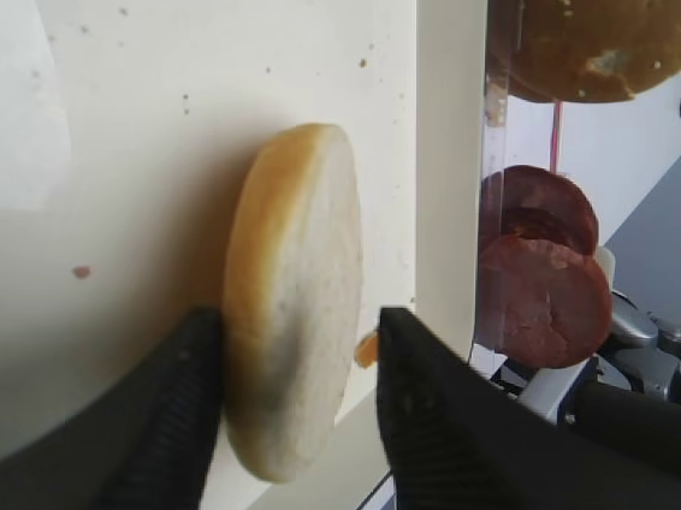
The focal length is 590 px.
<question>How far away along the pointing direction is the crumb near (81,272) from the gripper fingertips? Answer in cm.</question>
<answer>Roughly 1.4 centimeters ahead of the tips.</answer>
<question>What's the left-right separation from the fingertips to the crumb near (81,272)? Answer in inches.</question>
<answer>Best guess: 1.9 inches to the left.</answer>
